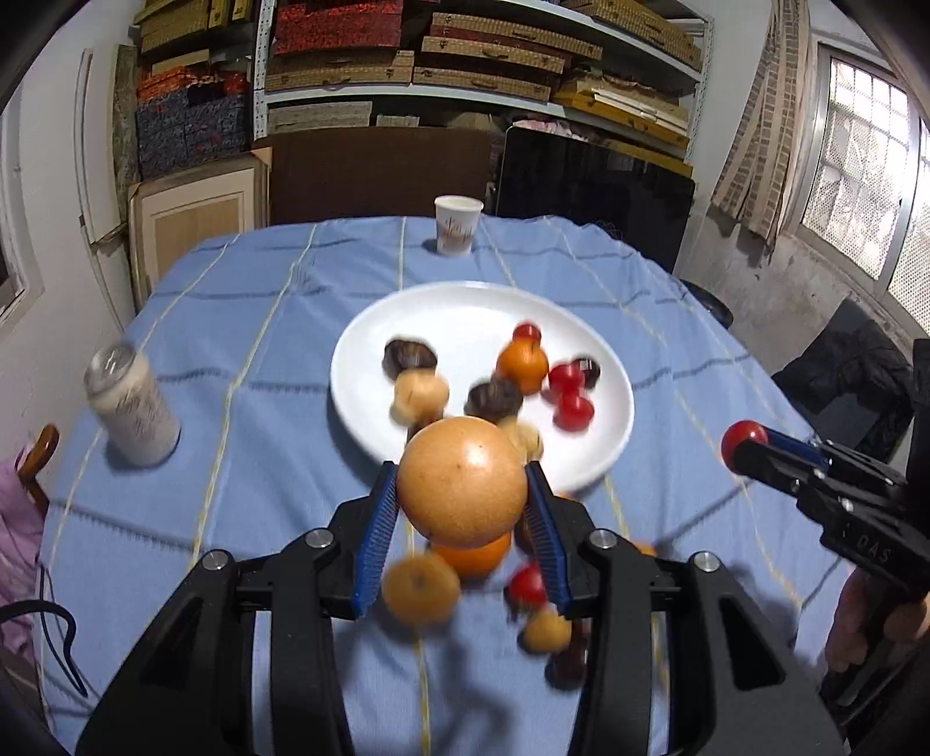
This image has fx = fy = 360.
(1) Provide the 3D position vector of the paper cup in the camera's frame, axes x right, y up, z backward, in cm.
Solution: (-0.2, 23.1, -48.6)
